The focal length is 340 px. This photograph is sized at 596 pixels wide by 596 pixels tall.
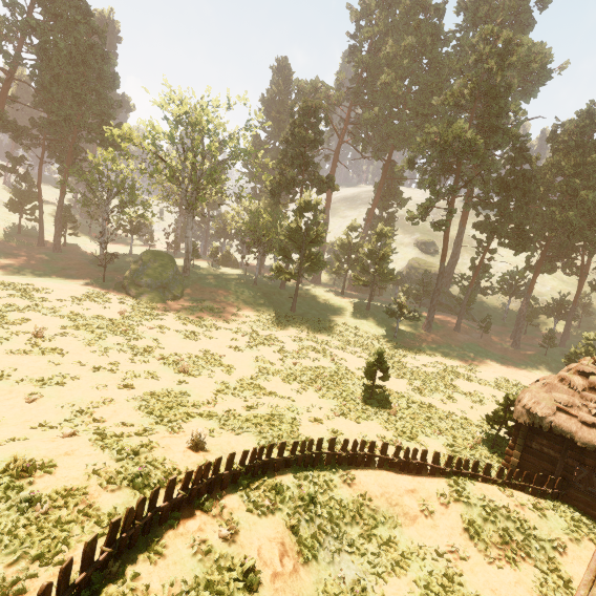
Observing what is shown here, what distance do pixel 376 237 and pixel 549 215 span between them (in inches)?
801

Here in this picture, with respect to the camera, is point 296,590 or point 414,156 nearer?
point 296,590

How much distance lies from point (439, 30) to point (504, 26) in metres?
15.6

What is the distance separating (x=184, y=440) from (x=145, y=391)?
531 centimetres

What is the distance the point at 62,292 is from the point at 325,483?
2949cm

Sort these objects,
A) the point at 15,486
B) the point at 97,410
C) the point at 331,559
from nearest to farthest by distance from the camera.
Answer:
the point at 15,486
the point at 331,559
the point at 97,410

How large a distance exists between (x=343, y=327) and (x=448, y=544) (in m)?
26.4

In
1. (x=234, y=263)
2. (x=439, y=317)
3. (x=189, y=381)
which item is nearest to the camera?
(x=189, y=381)

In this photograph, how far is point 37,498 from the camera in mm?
8721

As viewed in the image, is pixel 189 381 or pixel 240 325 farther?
pixel 240 325

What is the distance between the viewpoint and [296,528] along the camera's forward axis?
37.1 feet

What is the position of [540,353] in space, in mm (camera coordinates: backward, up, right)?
(-43729, -7356, 32492)

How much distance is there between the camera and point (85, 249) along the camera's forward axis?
54.7 meters

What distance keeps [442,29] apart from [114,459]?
64272mm

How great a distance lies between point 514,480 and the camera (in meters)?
15.3

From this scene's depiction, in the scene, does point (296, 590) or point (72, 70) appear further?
point (72, 70)

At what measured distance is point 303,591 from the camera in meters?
10.0

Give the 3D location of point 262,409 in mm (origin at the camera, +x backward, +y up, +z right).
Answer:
(-18451, -6093, -1877)

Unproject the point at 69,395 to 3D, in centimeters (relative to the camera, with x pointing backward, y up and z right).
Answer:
(-1595, -448, -1051)

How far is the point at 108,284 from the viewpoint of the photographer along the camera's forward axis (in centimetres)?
3889

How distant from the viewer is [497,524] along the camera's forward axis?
44.4ft

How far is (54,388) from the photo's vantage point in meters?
16.2

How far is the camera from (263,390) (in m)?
20.8
